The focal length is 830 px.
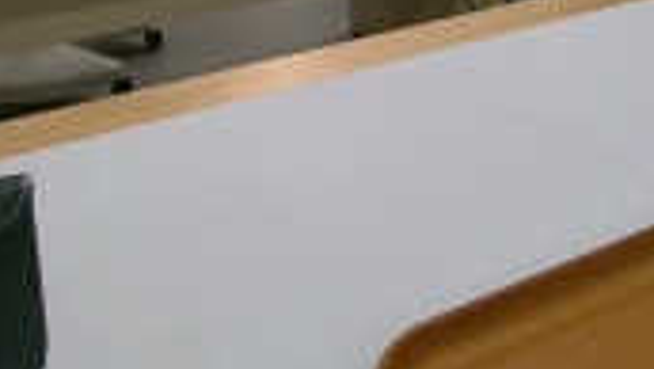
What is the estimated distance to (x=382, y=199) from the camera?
35.3 centimetres

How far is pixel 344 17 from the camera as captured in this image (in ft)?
7.761

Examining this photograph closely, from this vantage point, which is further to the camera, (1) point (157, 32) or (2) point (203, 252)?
(1) point (157, 32)

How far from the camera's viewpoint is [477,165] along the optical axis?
37.5 cm

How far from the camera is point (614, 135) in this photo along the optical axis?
0.394 m

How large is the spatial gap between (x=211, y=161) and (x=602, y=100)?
0.667ft

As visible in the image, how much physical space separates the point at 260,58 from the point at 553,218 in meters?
1.847

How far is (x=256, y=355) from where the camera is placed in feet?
0.887

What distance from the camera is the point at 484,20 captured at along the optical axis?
0.600 metres

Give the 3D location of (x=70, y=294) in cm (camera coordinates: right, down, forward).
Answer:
(-9.5, 4.1, 30.4)

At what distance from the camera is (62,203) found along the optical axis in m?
0.363

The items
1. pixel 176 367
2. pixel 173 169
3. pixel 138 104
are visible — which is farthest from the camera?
pixel 138 104

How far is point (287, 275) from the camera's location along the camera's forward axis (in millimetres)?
309

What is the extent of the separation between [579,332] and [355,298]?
76mm

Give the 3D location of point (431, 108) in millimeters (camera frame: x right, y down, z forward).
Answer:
(54, -40, 432)

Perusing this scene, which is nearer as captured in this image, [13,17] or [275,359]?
[275,359]

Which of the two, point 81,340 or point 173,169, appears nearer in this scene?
point 81,340

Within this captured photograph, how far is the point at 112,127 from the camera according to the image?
0.466 m

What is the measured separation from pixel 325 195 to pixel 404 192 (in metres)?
0.035

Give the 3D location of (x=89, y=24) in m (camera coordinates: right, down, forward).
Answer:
(-0.409, -0.275, 1.404)

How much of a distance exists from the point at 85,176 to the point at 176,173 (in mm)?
43

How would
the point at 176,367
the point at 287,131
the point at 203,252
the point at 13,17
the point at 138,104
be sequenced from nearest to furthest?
1. the point at 176,367
2. the point at 203,252
3. the point at 287,131
4. the point at 138,104
5. the point at 13,17
